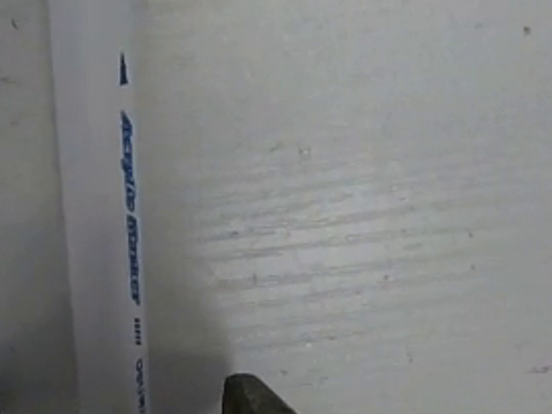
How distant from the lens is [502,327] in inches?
6.63

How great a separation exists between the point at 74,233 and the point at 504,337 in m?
0.089

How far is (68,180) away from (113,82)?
0.019 m

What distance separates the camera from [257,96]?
143 mm

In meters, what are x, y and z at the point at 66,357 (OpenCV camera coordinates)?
(-0.039, 0.028, 0.145)

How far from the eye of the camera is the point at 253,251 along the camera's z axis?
150 mm

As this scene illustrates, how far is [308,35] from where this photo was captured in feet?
0.469

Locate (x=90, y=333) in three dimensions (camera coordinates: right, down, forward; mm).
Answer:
(-34, 23, 142)

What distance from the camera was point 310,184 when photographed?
0.491 ft

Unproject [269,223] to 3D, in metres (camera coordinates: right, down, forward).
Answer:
(-0.002, 0.003, 0.149)

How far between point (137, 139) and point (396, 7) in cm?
4.9

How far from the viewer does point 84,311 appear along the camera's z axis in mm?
141

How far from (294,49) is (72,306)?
60mm

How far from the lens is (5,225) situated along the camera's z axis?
136mm

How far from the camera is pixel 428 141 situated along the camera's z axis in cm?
15.4

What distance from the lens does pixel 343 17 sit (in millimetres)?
144

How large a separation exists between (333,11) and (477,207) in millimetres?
47

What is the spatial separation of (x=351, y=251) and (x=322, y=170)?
0.017 m
